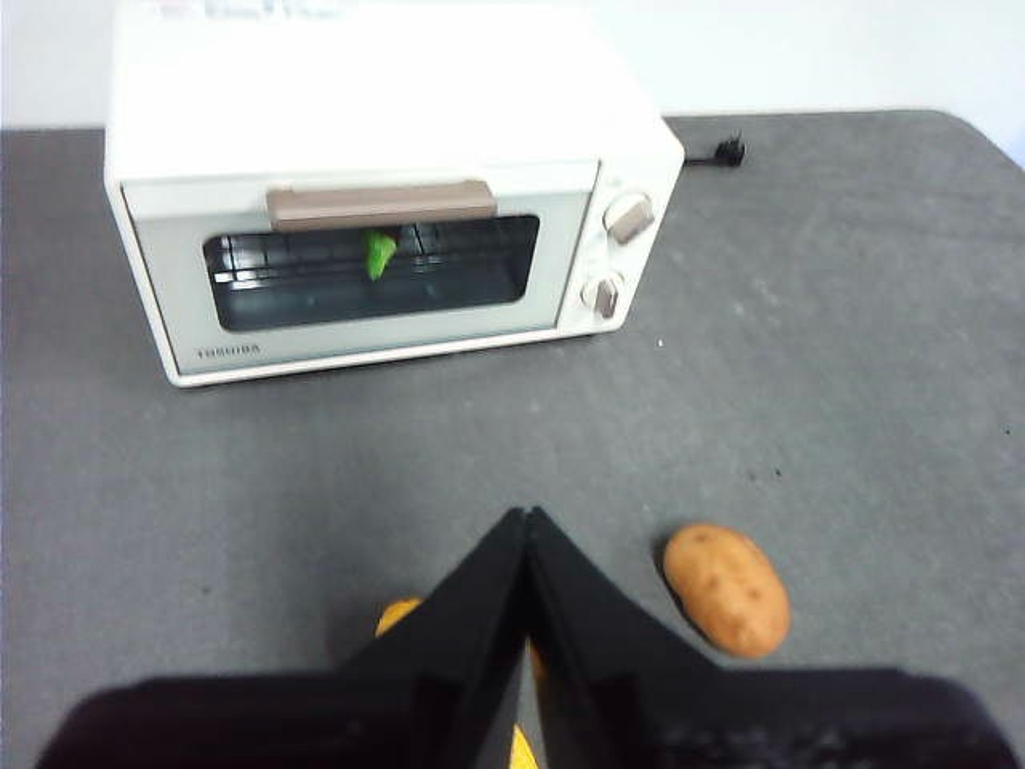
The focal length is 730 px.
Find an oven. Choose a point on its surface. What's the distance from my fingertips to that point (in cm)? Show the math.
Where the fingertips would meet: at (530, 560), depth ~ 12.3 cm
Oven: at (386, 96), depth ~ 48.0 cm
Ahead = object depth - fingertip depth = 48.0 - 12.3 = 35.7 cm
Right of the fingertips ~ -9.2 cm
Down from the fingertips ~ -22.0 cm
Total distance = sqrt(ahead**2 + right**2 + down**2) = sqrt(35.7**2 + (-9.2)**2 + (-22.0)**2) = 42.9 cm
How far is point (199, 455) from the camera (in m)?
0.525
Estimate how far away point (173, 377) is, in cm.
52.0
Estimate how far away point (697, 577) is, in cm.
47.9
